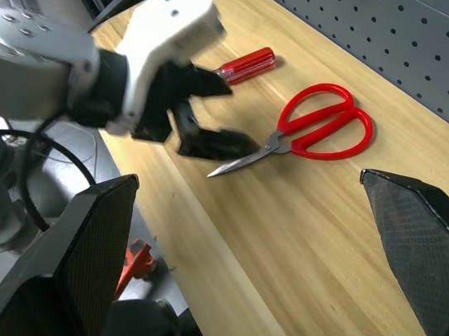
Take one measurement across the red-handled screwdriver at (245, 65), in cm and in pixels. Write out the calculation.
Real size ≈ 2.5 cm
Edges: (242, 57), (250, 77)
Apparent size = √((250 − 242)² + (77 − 57)²) = 22 px
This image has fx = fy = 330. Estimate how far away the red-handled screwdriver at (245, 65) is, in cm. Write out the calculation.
Depth = focal length × real size ÷ apparent size = 330 × 2.5 ÷ 22 = 37.5 cm
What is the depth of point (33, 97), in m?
0.19
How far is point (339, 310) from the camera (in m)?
0.24
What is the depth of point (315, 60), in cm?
38.2
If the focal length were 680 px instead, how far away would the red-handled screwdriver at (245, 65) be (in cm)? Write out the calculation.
Depth = focal length × real size ÷ apparent size = 680 × 2.5 ÷ 22 = 77.3 cm
